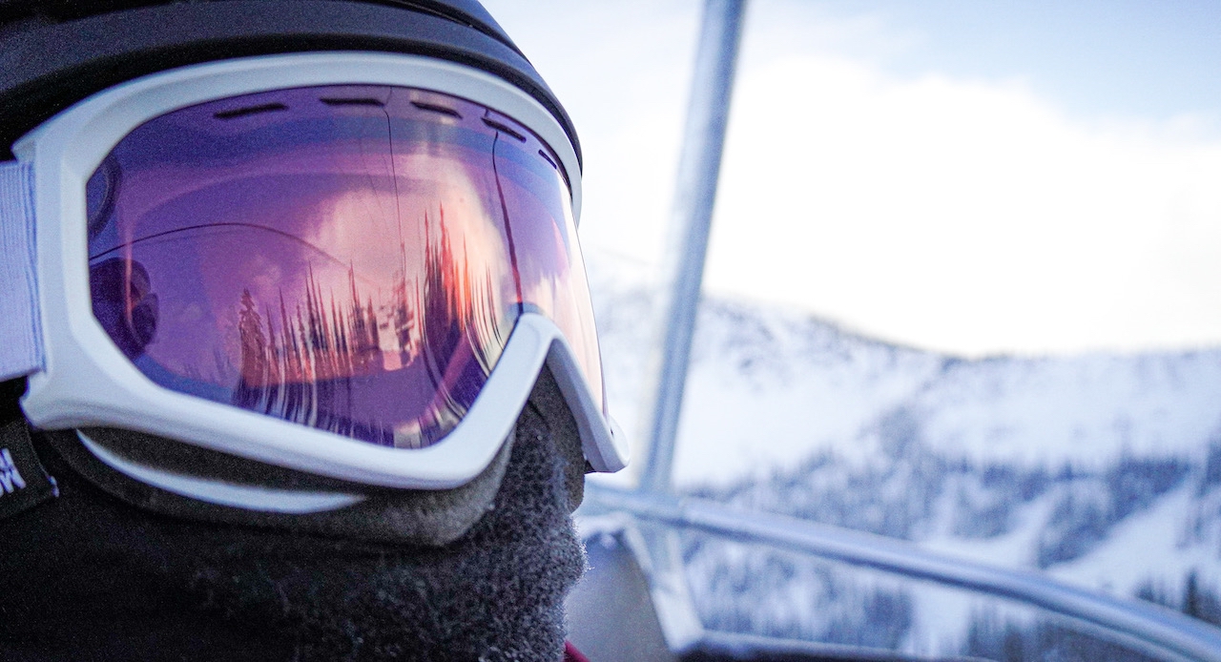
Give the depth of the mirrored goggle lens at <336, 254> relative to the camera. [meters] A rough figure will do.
approx. 0.24 m

